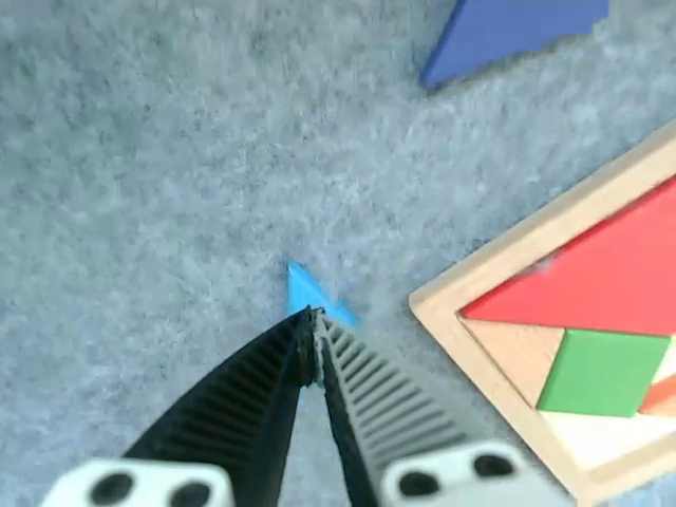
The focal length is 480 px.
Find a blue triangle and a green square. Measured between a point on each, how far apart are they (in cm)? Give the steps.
Blue triangle: pixel (303, 290), depth ≈ 15.3 cm
Green square: pixel (602, 374), depth ≈ 16.2 cm
Gap across the image ≈ 10.4 cm
Depth gap = 16.2 - 15.3 = 0.9 cm
Straight-line distance = √(gap across the image² + depth gap²) = √(10.4² + 0.9²) = 10.4 cm
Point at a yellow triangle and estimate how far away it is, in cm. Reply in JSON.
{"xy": [524, 351], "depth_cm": 16.0}
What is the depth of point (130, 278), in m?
0.16
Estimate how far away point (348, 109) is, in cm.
13.6
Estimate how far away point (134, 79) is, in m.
0.13
